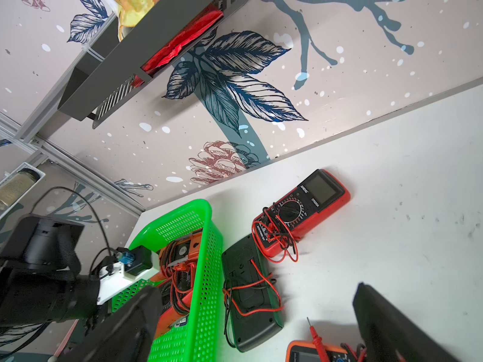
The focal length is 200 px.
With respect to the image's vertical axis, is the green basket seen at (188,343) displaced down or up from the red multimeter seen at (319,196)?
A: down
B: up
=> A
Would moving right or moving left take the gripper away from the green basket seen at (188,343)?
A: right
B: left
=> A
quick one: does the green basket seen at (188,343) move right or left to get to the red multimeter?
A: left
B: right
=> B
